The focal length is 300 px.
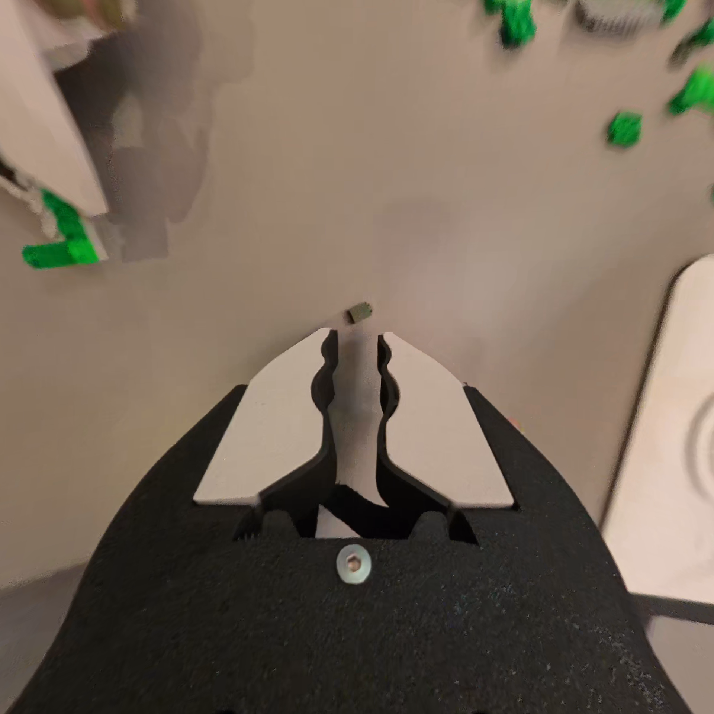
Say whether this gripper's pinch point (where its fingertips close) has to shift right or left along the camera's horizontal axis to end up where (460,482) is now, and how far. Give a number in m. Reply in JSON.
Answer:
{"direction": "right", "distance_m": 0.023}

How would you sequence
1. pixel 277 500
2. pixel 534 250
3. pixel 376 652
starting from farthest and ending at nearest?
pixel 534 250
pixel 277 500
pixel 376 652

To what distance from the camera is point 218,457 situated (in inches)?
2.79

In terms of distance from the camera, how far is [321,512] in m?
0.167

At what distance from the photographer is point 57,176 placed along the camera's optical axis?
93 millimetres

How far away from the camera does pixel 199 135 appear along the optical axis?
0.470 feet

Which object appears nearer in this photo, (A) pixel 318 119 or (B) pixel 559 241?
(A) pixel 318 119

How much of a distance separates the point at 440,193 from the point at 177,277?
144 mm

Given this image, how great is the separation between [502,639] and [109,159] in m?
0.210

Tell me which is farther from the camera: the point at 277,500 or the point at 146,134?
the point at 146,134

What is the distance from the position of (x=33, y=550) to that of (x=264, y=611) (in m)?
0.185

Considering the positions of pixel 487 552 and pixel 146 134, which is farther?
pixel 146 134

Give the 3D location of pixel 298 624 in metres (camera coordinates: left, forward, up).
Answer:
(0.008, 0.043, -0.038)

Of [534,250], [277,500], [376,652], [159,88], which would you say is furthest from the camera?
[534,250]

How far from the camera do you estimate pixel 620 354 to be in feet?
0.622

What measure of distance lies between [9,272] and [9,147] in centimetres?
8.0

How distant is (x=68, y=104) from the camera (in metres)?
0.134

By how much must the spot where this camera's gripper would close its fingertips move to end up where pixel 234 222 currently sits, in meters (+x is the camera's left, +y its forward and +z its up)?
(0.061, 0.005, 0.057)

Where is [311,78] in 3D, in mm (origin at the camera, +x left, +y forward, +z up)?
(23, 149, 139)

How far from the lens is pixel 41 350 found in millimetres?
139

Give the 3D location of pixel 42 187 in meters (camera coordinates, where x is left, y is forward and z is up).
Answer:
(0.107, 0.101, 0.058)

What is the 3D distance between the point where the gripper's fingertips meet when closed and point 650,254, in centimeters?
19.7

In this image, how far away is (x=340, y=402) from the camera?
0.164 m

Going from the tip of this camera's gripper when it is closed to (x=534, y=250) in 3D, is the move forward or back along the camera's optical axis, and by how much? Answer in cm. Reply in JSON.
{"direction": "forward", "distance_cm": 3.2}

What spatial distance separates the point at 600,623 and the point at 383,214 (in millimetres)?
165

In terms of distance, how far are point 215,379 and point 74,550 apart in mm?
108

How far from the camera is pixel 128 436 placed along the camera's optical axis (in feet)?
0.487
